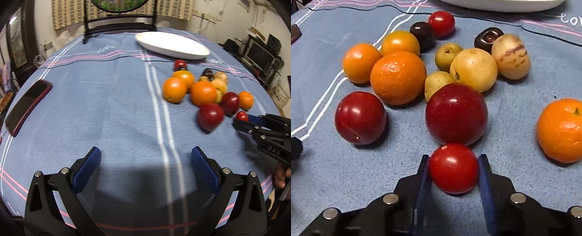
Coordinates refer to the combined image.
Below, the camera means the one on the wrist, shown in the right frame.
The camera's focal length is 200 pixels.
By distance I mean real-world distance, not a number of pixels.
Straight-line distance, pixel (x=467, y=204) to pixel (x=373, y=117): 0.082 m.
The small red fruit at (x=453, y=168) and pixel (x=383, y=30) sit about 0.217 m from each other.
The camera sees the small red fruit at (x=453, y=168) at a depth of 0.106 m.
